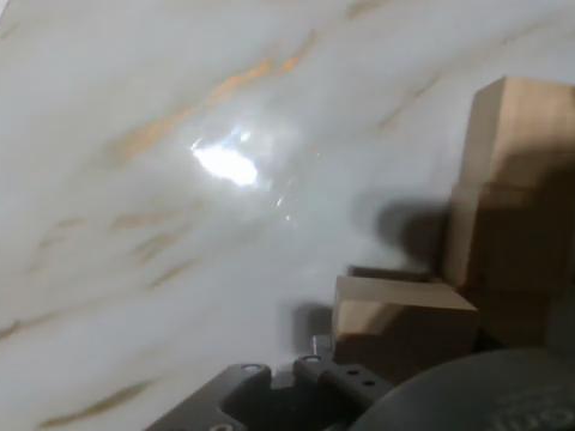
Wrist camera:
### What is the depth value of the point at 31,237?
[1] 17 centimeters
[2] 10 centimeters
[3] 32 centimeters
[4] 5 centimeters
[3] 32 centimeters

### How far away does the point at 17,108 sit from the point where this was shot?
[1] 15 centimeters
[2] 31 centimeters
[2] 31 centimeters

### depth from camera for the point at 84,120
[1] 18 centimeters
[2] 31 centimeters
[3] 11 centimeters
[2] 31 centimeters

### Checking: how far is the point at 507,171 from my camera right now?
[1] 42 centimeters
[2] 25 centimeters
[2] 25 centimeters

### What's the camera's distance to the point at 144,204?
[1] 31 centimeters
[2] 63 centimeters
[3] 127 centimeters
[1] 31 centimeters

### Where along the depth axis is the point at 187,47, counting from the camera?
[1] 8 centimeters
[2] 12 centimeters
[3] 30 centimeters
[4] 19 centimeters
[3] 30 centimeters

